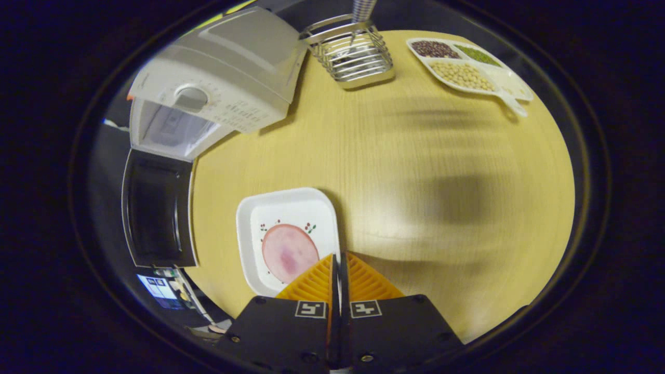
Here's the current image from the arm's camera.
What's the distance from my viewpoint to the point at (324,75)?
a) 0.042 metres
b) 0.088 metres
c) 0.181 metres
c
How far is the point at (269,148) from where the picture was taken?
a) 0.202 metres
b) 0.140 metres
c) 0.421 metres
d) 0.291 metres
a
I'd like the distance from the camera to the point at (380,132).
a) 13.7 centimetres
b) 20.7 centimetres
a
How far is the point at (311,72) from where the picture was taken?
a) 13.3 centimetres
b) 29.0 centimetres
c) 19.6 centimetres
c
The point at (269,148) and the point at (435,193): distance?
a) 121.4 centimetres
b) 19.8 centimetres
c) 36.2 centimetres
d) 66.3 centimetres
b
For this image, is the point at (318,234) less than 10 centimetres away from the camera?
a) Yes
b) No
b
